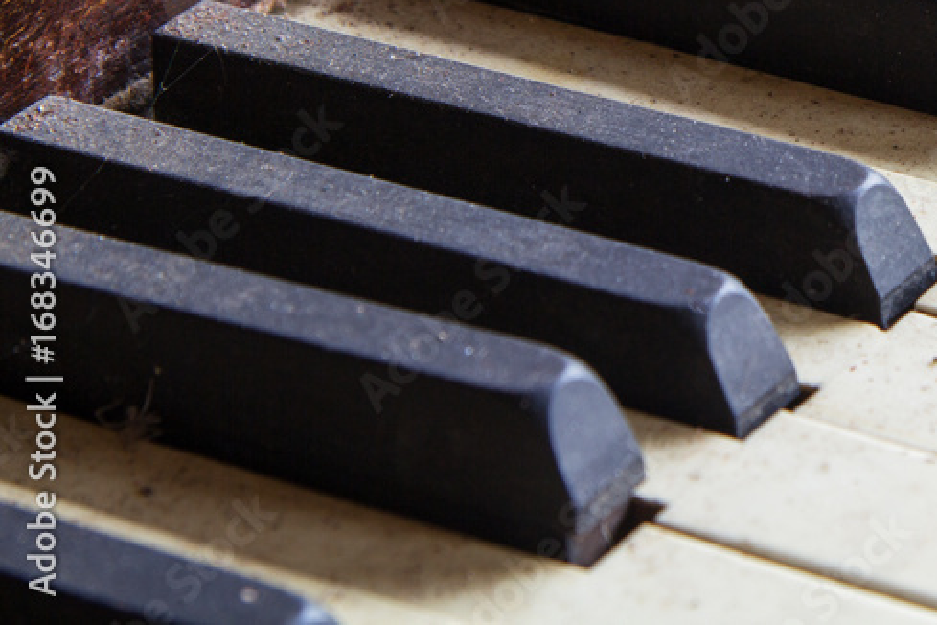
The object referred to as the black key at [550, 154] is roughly 88 mm long.
